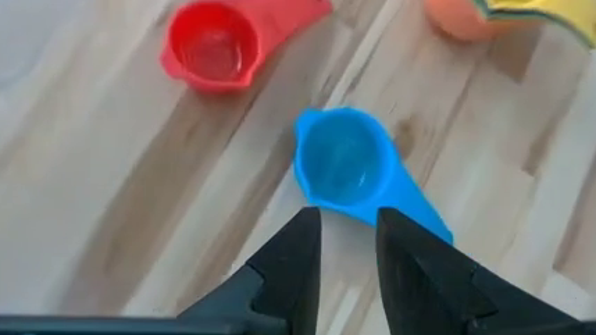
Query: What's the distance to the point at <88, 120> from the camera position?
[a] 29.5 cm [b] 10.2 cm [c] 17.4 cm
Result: [a] 29.5 cm
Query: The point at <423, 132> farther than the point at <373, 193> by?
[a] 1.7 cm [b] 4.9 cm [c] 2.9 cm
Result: [b] 4.9 cm
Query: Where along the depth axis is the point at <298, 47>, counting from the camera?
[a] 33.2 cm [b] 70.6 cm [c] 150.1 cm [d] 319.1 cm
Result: [a] 33.2 cm
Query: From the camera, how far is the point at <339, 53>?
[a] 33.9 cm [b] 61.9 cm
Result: [a] 33.9 cm
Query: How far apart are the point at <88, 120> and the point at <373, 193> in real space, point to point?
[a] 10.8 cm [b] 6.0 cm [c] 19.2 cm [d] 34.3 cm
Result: [c] 19.2 cm
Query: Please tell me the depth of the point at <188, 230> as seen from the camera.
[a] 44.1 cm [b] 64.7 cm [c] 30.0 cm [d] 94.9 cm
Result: [c] 30.0 cm
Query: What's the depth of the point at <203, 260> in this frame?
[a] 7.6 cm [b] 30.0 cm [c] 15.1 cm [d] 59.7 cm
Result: [b] 30.0 cm
